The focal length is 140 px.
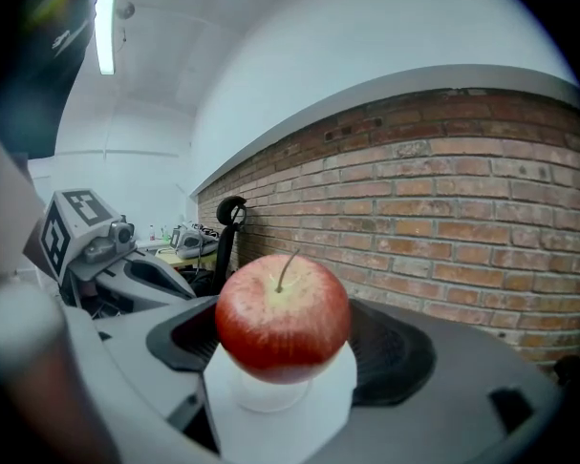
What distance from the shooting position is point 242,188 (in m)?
1.013

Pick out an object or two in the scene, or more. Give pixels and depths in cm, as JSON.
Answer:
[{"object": "red apple", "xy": [284, 316], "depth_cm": 6.0}]

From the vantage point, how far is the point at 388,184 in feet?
1.270

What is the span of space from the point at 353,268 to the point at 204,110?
8.107ft

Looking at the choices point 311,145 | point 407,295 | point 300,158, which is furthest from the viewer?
point 300,158

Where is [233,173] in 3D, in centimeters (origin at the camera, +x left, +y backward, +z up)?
(46.7, -110.2, 48.6)

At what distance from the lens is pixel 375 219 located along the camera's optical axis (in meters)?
0.427

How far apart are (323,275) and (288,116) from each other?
0.604 metres

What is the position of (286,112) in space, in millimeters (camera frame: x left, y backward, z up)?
(15, -467, 468)

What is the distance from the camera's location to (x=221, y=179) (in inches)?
51.21

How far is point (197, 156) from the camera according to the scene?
1520mm

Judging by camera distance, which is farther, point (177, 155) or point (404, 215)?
point (177, 155)

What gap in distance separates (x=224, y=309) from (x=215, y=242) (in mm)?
1279

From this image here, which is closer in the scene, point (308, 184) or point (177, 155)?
point (308, 184)

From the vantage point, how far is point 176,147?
1782 millimetres

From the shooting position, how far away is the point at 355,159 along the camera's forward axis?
0.450 meters

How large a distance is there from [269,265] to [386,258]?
1.501 feet

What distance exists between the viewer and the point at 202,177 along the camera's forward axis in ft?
4.329
